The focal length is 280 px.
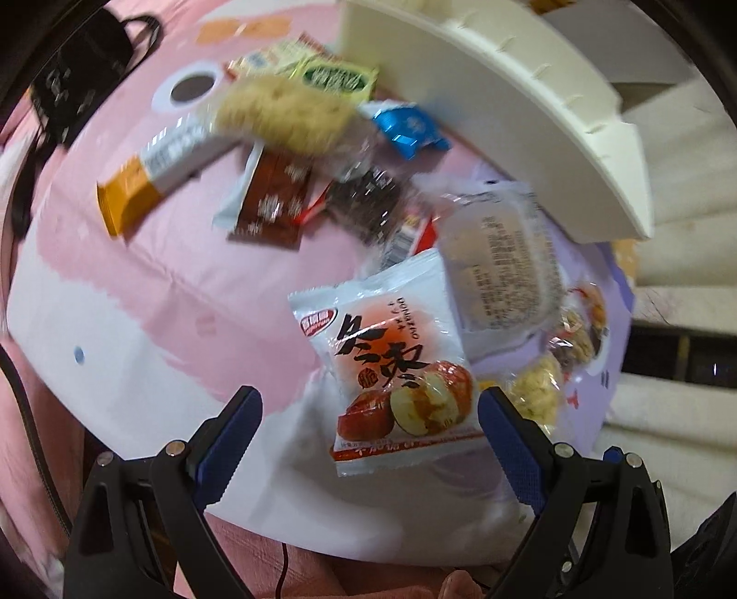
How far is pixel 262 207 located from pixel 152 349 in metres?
0.120

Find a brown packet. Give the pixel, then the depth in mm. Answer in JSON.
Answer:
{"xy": [272, 203], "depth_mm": 156}

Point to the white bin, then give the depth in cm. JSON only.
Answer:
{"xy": [507, 115], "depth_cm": 14.5}

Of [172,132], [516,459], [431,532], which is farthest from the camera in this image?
[431,532]

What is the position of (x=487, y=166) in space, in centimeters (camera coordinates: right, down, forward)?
(10.4, -12.7, 20.6)

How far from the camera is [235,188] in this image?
150 millimetres

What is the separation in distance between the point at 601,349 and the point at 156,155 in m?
0.448

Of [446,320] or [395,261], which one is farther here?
[395,261]

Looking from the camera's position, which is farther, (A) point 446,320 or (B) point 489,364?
(B) point 489,364

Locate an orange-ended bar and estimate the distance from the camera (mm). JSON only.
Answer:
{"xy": [152, 184], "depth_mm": 135}

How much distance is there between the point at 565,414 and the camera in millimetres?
223

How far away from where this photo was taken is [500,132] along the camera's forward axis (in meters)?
0.164

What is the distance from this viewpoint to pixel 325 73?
0.498 feet

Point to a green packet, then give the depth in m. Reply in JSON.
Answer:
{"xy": [336, 81], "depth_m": 0.156}

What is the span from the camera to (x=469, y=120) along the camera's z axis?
0.171 m

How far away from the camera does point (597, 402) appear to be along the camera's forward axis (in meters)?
0.237

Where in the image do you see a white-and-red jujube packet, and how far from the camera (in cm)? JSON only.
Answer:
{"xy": [392, 369], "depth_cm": 14.0}

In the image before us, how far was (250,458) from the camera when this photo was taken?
0.163 metres

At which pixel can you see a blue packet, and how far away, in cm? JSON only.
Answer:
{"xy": [410, 129], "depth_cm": 15.4}

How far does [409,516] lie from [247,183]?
268 mm

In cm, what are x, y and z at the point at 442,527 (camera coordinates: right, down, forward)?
(6.8, 19.1, 19.2)

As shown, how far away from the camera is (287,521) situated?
165mm

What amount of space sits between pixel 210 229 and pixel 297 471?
17.3 centimetres
